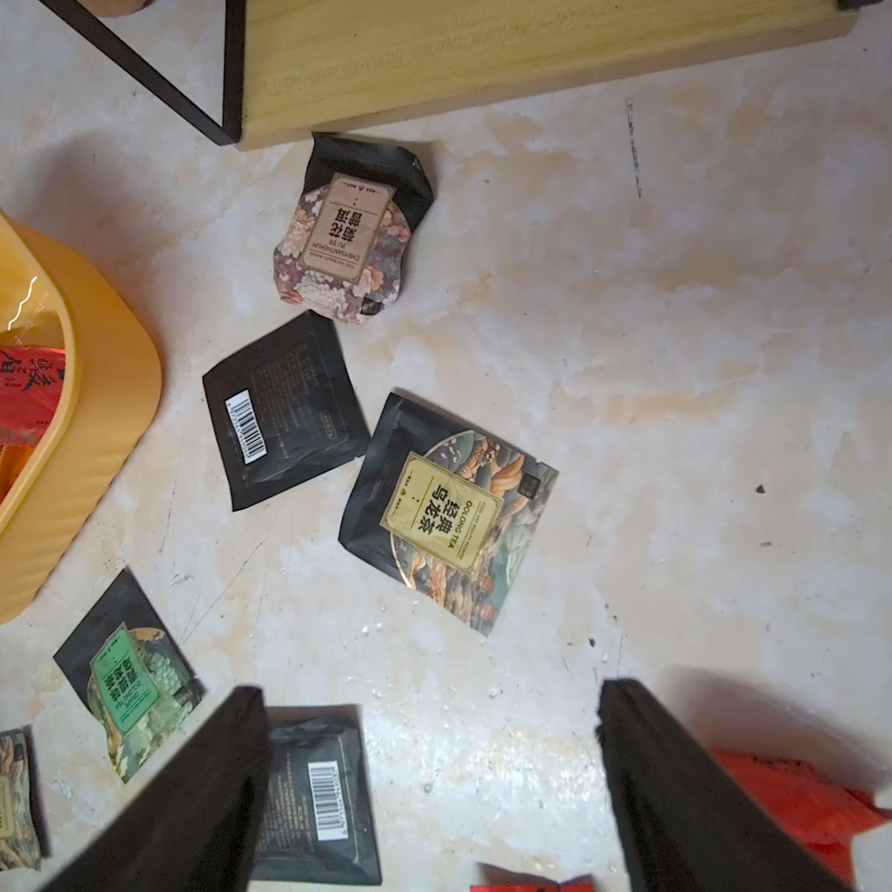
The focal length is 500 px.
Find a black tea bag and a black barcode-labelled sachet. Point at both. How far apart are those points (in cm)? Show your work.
Black tea bag: pixel (285, 410), depth: about 27.2 cm
Black barcode-labelled sachet: pixel (324, 778), depth: about 25.9 cm
Gap across the image: about 18.0 cm
Depth gap = 27.2 - 25.9 = 1.3 cm
Straight-line distance = sqrt(gap across the image^2 + depth gap^2) = sqrt(18.0^2 + 1.3^2) = 18.0 cm
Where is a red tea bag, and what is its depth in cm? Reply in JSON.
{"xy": [12, 376], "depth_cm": 29.8}
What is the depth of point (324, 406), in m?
0.266
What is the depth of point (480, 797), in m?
0.235
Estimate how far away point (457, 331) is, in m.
0.247
